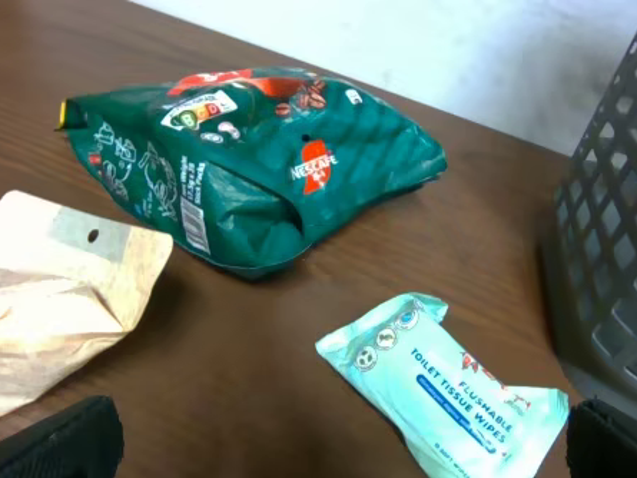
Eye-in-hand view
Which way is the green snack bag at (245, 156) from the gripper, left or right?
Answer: Left
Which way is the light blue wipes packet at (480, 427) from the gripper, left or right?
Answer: Right
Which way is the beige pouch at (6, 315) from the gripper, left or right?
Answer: Left
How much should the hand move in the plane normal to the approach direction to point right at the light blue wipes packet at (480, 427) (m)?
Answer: Right 0.066m / down 0.096m
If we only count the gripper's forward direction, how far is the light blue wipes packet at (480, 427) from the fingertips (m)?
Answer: Around 0.092m
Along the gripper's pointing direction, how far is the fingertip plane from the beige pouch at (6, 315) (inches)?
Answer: Around 3.6in
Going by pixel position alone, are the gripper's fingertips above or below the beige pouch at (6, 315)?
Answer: Below
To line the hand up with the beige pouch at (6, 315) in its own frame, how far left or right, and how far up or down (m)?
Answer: Left 0.140m / down 0.034m
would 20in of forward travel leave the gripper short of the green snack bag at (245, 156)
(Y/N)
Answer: N
